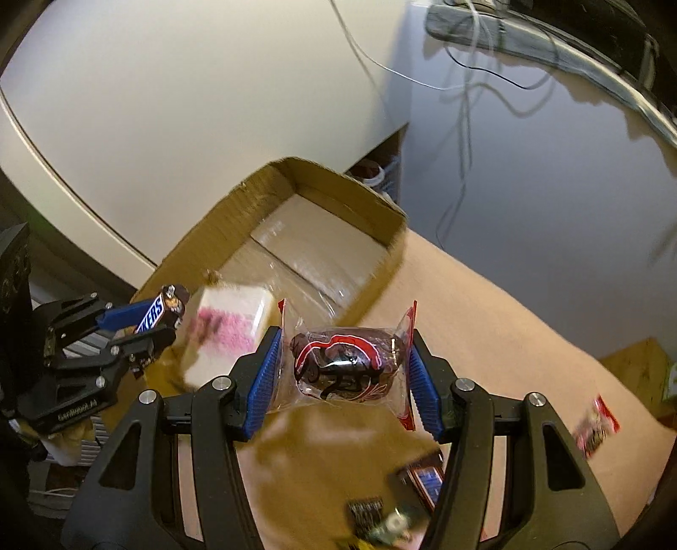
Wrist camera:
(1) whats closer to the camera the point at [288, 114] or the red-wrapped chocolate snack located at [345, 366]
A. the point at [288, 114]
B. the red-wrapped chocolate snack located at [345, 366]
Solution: B
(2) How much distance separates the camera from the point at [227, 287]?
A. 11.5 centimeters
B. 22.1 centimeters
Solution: B
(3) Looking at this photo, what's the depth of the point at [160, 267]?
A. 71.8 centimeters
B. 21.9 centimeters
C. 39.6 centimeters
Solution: B
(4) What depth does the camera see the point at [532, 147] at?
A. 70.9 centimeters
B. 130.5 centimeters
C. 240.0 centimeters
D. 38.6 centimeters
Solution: D
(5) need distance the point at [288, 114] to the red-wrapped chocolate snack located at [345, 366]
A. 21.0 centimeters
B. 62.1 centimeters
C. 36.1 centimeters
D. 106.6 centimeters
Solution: C
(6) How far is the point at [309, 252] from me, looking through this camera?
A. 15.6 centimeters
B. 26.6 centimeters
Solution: B
